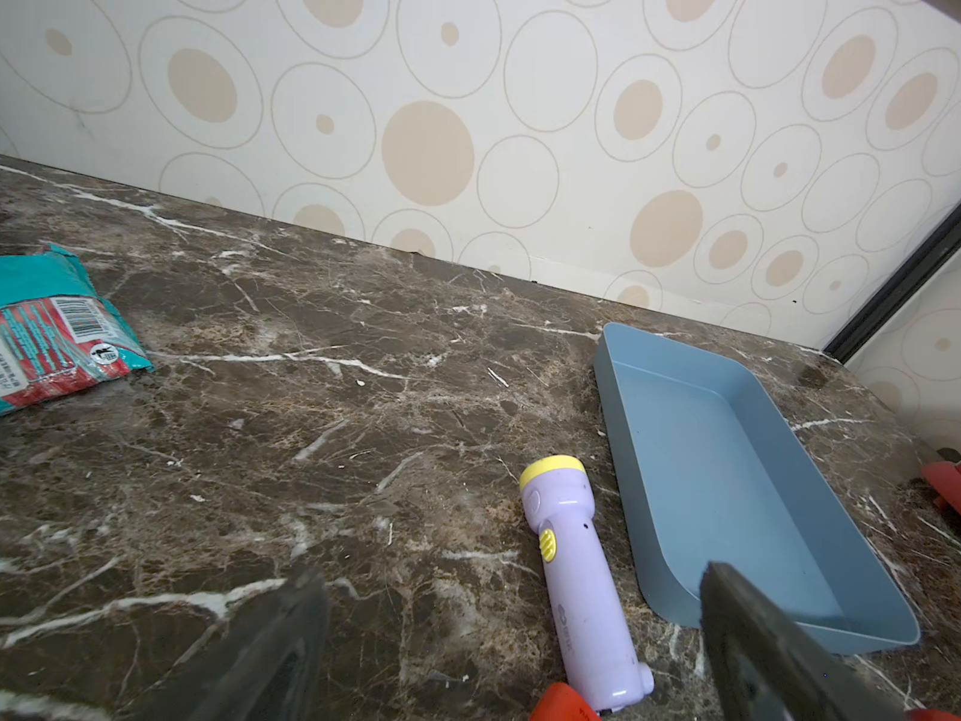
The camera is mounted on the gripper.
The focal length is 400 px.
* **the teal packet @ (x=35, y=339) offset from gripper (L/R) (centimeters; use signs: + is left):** 26.2
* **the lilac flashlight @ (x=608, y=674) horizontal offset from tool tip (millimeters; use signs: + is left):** -45
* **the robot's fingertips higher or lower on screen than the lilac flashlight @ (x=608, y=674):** higher
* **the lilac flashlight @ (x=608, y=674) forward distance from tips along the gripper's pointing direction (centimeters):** 4.4
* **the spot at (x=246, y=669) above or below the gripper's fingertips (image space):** below
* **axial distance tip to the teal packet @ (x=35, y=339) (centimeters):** 14.0
